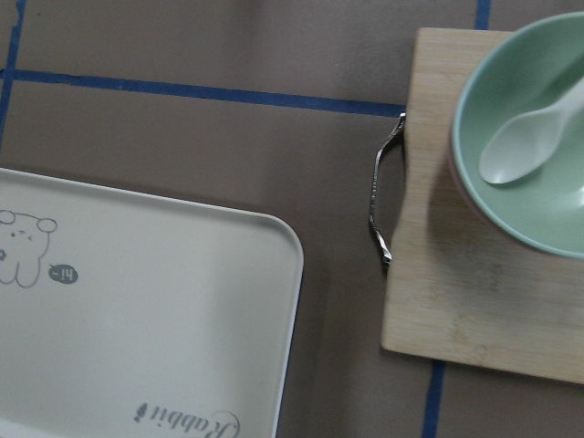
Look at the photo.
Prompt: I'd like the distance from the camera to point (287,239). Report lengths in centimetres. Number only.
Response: 32.8

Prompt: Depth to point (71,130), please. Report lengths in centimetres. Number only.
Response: 37.1

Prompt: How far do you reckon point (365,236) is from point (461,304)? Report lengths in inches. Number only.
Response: 3.2

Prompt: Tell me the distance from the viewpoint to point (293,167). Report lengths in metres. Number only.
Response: 0.332

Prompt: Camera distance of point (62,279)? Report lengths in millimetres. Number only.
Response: 357

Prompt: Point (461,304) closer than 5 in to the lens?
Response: Nope.

